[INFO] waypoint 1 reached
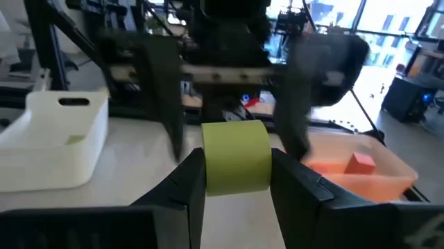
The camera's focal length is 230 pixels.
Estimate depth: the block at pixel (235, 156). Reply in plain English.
Maybe 9.5 centimetres.
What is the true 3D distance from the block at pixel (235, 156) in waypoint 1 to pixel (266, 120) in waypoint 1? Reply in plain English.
49.6 centimetres or so.
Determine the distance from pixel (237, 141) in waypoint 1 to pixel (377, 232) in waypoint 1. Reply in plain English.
roughly 6.0 centimetres
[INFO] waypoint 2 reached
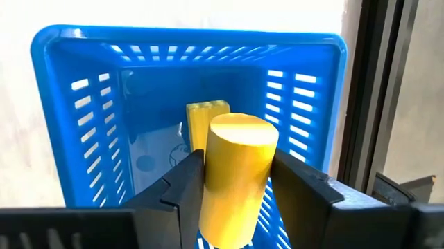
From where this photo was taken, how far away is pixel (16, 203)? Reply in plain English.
13.3 centimetres.
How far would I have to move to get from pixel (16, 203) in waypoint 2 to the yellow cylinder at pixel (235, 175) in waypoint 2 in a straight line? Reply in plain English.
Approximately 13.9 centimetres.
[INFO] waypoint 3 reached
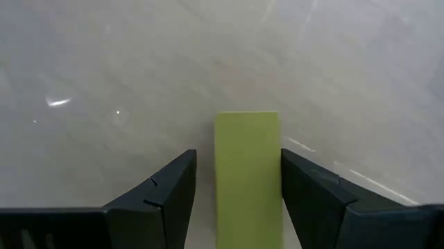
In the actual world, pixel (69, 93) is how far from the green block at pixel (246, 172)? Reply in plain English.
roughly 9.9 centimetres
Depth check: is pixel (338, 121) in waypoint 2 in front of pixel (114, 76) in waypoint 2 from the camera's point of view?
no
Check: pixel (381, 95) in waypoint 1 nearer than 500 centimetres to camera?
yes
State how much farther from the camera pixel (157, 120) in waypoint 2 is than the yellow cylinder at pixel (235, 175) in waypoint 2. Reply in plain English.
by 5.1 centimetres
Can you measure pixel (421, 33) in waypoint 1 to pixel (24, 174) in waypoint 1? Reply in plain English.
About 466.9 centimetres apart.
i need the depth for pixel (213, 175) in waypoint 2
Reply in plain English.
Close to 9.3 centimetres.
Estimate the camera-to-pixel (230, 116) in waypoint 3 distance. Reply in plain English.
Maybe 10.1 centimetres.
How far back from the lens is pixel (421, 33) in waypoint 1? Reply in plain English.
The camera is 331.9 centimetres from pixel (421, 33) in waypoint 1.
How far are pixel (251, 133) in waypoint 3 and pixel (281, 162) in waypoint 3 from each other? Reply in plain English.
Roughly 2.0 centimetres.
